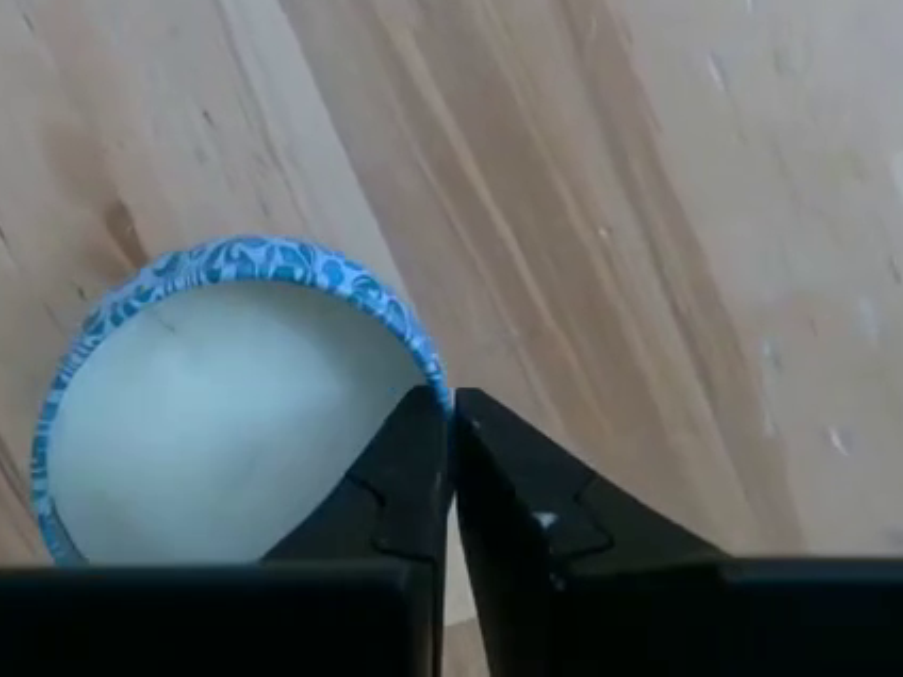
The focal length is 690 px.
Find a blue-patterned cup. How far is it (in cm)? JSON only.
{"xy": [254, 333], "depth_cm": 10.7}
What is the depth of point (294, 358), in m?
0.11
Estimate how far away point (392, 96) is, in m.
0.13
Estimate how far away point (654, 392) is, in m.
0.13
